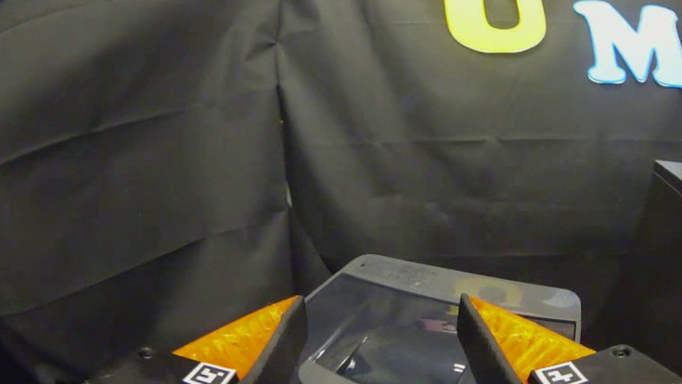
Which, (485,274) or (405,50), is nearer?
(405,50)

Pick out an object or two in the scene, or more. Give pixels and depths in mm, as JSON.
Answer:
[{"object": "small grey top-loading washing machine", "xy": [428, 284], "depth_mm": 400}]

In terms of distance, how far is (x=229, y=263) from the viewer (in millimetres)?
732

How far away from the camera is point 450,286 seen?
381mm

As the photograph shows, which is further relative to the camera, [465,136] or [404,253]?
[404,253]

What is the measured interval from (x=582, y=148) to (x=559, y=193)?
0.161 metres

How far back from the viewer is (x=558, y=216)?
2.289ft

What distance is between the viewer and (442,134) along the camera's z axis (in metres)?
0.775

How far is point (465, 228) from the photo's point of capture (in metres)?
0.816

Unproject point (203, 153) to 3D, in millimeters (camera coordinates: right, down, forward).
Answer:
(-335, -102, 676)

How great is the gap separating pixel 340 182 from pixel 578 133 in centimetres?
69.0

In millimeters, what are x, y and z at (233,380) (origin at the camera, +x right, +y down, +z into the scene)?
(-36, 66, 72)

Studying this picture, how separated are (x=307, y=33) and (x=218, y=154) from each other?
0.456 meters

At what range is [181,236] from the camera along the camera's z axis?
64.9cm

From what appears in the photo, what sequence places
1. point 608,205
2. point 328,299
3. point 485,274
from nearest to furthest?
point 328,299
point 608,205
point 485,274

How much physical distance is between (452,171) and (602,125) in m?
0.470

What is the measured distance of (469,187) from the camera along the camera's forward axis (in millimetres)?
786

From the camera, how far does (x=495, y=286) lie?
0.352 metres
